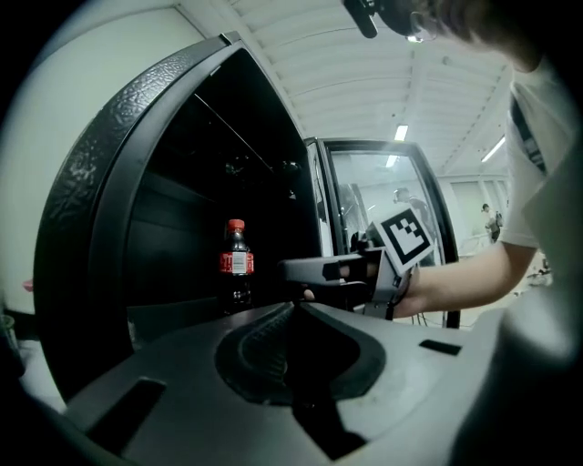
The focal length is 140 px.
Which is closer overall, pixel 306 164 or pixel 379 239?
pixel 379 239

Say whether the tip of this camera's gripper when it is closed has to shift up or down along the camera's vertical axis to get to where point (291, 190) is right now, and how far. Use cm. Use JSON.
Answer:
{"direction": "up", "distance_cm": 17.8}

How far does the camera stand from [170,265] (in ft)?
0.873

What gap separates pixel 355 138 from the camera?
1.245 ft

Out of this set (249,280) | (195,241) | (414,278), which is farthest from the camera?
(195,241)

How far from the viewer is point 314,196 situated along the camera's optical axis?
1.216ft

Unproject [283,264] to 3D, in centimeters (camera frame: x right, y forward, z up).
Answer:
(-1.0, 15.1, -3.5)

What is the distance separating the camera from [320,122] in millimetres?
2018

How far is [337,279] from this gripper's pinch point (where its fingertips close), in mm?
48

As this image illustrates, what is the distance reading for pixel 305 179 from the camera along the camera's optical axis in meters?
0.385

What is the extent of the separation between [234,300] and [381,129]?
3.326 m

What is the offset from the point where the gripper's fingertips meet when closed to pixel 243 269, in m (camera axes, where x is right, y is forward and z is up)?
(-0.089, 0.104, -0.006)

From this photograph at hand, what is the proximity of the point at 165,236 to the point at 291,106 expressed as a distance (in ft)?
8.096

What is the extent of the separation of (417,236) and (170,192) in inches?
19.72

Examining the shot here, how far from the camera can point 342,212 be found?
13.67 inches

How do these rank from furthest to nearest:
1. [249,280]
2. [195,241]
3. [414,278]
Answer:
[195,241] → [249,280] → [414,278]

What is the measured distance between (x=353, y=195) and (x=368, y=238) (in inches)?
10.29

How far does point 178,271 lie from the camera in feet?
0.928

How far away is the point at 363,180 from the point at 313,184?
16.9 centimetres

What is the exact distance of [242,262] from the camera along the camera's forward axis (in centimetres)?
21.6

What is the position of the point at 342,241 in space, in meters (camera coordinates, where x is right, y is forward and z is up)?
(0.119, 0.313, -0.019)

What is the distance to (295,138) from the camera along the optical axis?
0.349 m

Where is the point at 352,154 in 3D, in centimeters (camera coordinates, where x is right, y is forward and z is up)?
(19.7, 39.2, 26.1)

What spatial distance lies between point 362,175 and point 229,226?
1.345 feet

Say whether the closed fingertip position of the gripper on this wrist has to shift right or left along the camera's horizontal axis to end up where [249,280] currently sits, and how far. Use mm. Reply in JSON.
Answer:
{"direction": "left", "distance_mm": 82}
